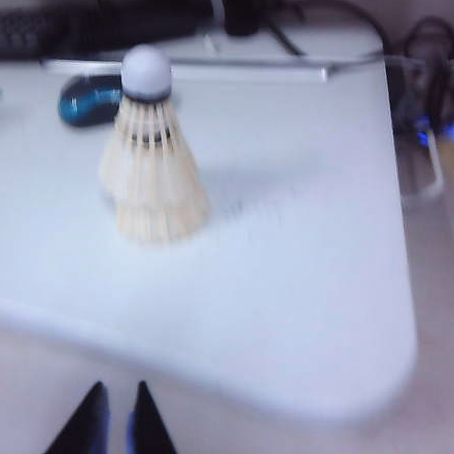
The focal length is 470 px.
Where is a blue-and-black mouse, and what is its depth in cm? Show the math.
Pixel: (90, 99)
Edge pixels: (89, 75), (90, 124)
Apparent size = sqrt((90 - 89)**2 + (124 - 75)**2) = 49 px
True size ~ 4.3 cm
Depth = focal length * true size / apparent size = 470 * 4.3 / 49 = 41.2 cm
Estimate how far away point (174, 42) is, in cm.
54.5
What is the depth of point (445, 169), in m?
0.40
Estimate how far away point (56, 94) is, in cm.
47.7
